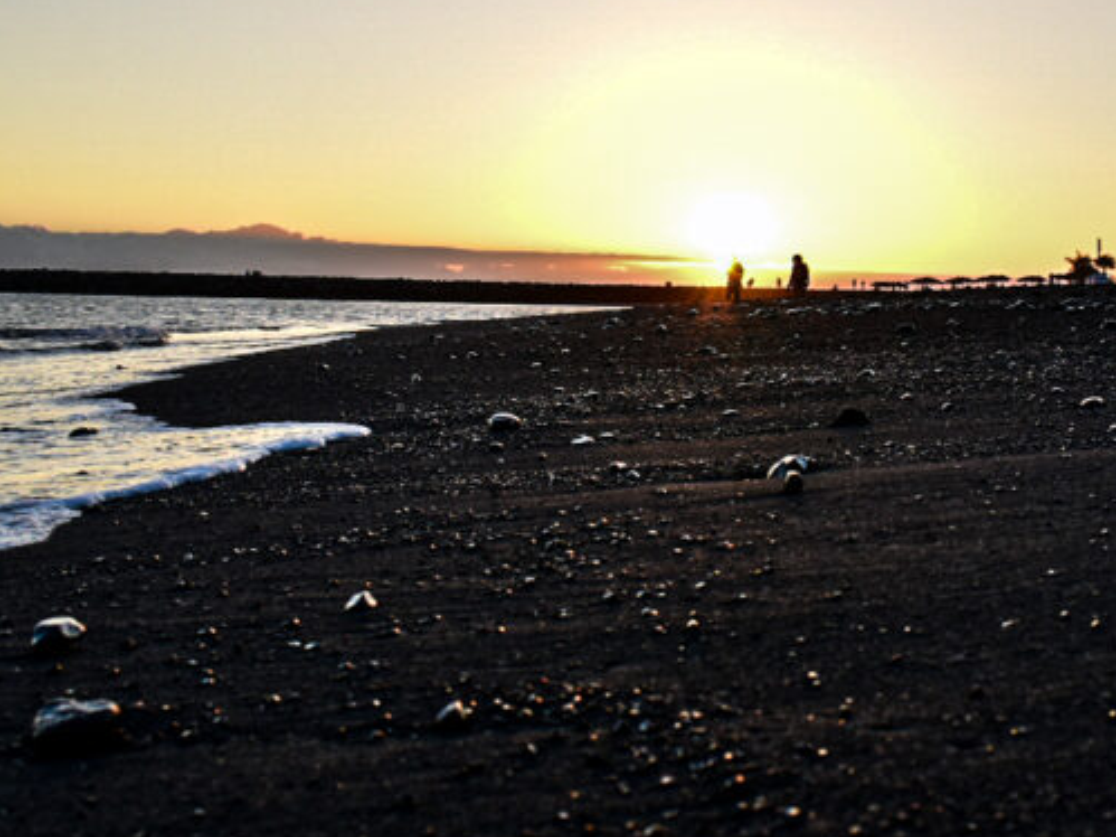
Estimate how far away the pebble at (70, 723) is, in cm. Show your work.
Endpoints: (30, 725), (123, 725)
Physical size ≈ 33.5 cm
Size in pixels = 123 − 30 = 93 px
Focal length ≈ 1230 px
Depth = focal length × physical size ÷ size in pixels = 1230 × 33.5 ÷ 93 = 443.1 cm
